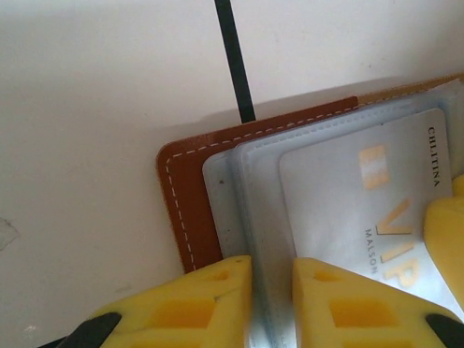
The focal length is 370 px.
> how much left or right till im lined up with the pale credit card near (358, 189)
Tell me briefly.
Around 23 mm to the right.
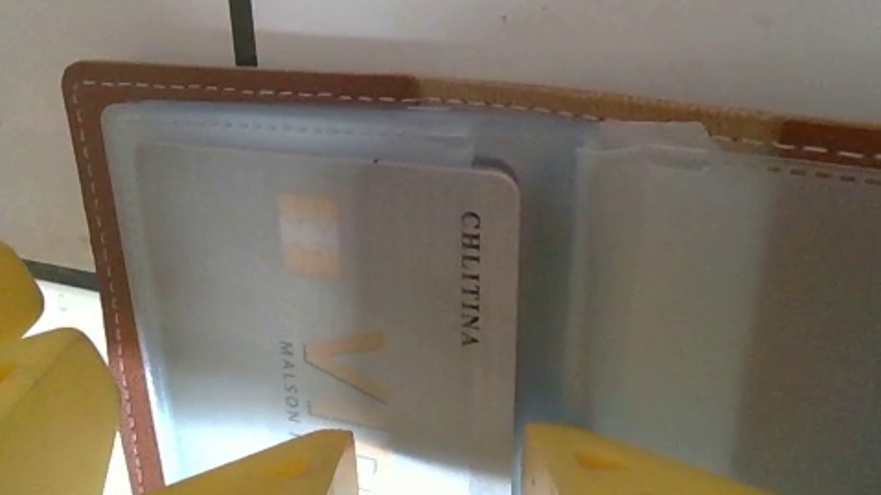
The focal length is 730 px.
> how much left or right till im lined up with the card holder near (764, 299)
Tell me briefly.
Around 39 mm to the right.
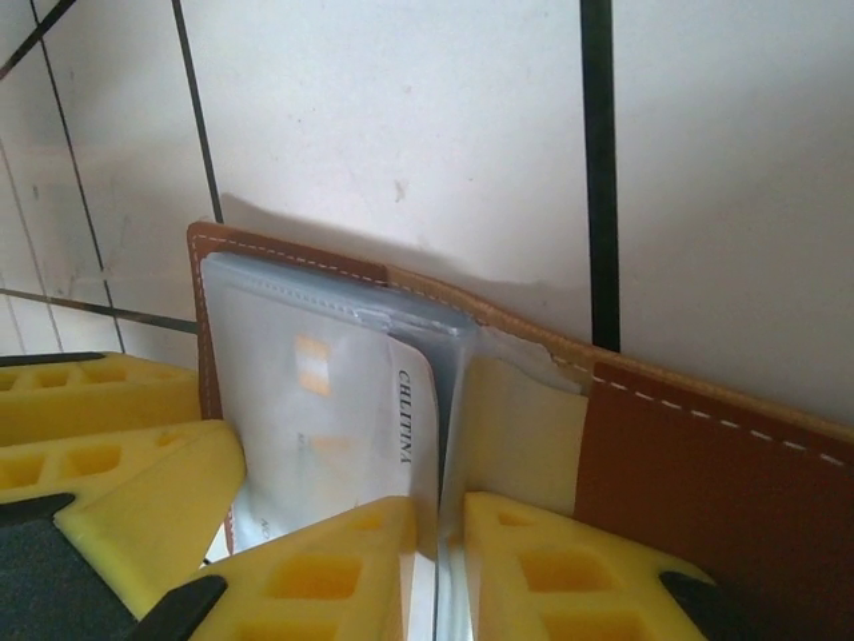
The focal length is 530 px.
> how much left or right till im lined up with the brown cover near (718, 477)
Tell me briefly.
Around 32 mm to the right.
